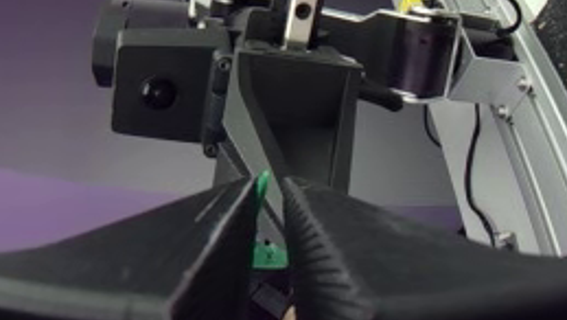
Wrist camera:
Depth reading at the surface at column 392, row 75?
38 cm
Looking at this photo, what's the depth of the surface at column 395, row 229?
7 cm
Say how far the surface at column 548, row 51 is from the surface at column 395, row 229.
43 cm
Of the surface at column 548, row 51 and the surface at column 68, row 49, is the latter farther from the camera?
Yes
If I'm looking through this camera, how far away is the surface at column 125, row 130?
22 cm
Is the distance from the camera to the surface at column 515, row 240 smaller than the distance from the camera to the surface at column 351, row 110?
No
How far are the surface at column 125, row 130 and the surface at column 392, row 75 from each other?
23 cm
